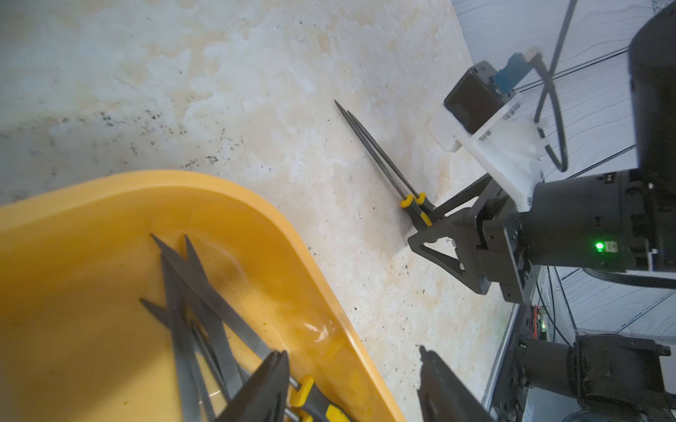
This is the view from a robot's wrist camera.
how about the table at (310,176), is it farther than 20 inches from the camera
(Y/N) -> N
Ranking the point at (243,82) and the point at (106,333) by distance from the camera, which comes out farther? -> The point at (243,82)
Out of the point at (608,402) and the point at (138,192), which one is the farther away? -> The point at (608,402)
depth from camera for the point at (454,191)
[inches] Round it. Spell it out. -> Thirteen inches
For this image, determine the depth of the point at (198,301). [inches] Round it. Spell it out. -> Five inches
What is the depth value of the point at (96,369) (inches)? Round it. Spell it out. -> Four inches
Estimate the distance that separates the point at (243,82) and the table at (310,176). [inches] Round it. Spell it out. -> Three inches
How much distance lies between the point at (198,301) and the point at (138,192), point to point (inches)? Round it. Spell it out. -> Three inches
